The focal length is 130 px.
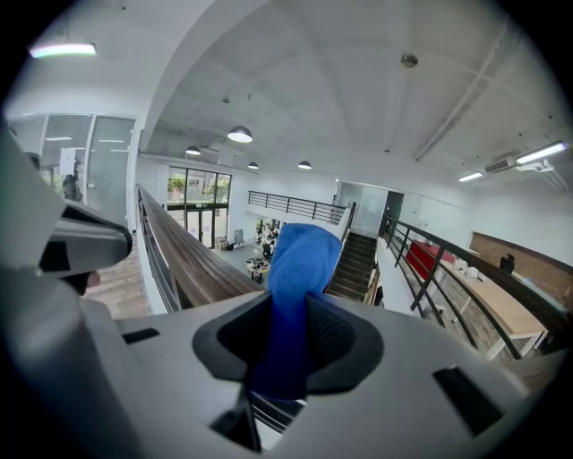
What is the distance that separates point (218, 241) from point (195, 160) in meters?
4.773

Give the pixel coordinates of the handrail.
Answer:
(188, 259)

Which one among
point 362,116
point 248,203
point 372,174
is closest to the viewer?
point 362,116

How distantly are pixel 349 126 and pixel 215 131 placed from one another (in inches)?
196.31

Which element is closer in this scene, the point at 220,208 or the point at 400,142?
the point at 400,142

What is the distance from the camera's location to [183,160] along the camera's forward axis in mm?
4577

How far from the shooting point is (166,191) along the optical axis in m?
4.681

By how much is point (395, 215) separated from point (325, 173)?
4327 mm

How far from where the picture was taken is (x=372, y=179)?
16.154 ft

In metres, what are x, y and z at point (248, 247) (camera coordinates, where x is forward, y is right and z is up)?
(8.711, -2.629, -1.527)

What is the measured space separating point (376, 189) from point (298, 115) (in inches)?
213.88

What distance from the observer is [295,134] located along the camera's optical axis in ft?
15.501

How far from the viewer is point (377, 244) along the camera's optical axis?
4.721 metres

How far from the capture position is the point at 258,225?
10.149 metres

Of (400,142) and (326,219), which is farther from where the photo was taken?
(326,219)

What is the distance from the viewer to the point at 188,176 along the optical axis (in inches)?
219.44

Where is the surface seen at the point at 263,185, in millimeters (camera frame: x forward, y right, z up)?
(8143, -1513, 2471)

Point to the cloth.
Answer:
[299, 268]

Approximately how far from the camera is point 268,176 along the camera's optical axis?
7902 mm
